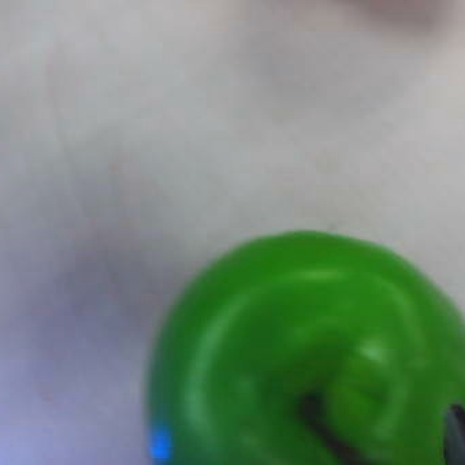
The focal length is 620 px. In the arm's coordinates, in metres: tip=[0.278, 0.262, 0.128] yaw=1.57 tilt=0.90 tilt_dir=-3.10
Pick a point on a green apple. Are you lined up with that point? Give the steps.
Green apple: pixel (312, 359)
Going straight down, the gripper lands at: (223, 409)
Gap right in the picture ≈ 0.019 m
Gap up in the picture ≈ 0.010 m
Picture right, in the arm's axes = (cos(yaw), sin(yaw)) = (cos(1.57), sin(1.57)) = (0.001, 1.000)
Picture up, in the arm's axes = (-sin(yaw), cos(yaw)) = (-1.000, 0.001)
Move = gap right × picture right + gap up × picture up = 0.019 × (0.001, 1.000) + 0.010 × (-1.000, 0.001) = (-0.010, 0.019) m
Goal = tip + move = (0.278, 0.262) + (-0.010, 0.019) = (0.268, 0.281) m
Length of the move = √((-0.010)² + 0.019²) = 0.021 m
Lined up (within 0.02 m)? 0.021 ≥ 0.02, so no
